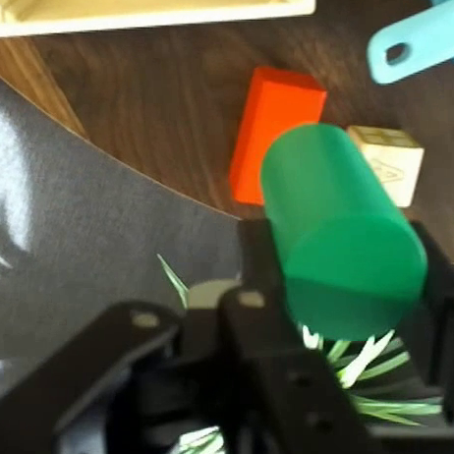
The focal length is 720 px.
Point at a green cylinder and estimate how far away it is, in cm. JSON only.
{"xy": [352, 256], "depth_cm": 13.8}
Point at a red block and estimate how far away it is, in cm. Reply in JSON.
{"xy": [286, 96], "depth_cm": 32.1}
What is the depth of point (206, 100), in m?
0.353
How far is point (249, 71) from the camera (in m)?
0.348
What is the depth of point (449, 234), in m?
0.392
